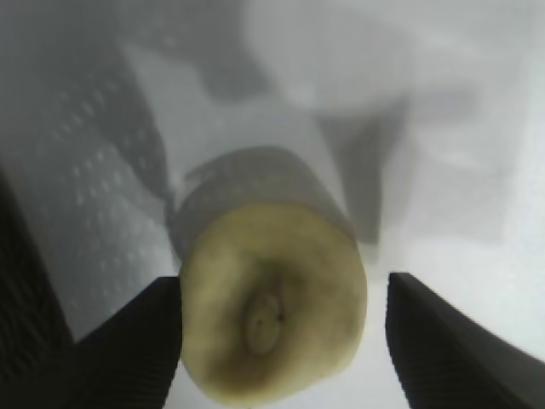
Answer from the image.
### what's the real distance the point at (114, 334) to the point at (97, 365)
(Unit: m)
roughly 0.009 m

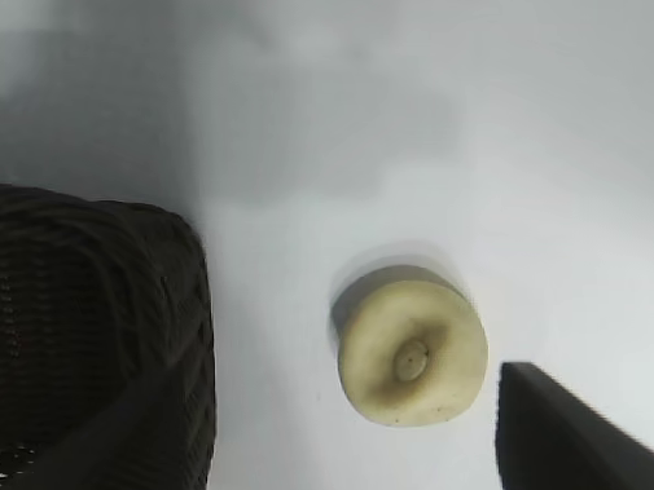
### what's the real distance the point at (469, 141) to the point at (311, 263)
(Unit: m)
roughly 0.091 m

